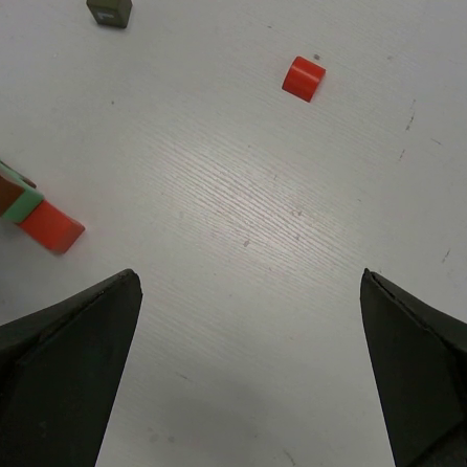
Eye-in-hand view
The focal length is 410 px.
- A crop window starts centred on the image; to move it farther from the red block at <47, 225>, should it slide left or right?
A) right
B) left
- A) right
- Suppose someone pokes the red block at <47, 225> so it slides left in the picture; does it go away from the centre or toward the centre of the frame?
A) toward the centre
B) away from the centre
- B) away from the centre
